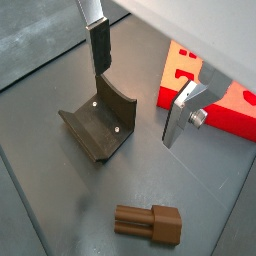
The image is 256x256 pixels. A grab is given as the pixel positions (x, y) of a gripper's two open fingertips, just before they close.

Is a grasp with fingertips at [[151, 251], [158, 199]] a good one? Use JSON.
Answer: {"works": true}

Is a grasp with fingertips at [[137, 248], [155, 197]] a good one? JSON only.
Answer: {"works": true}

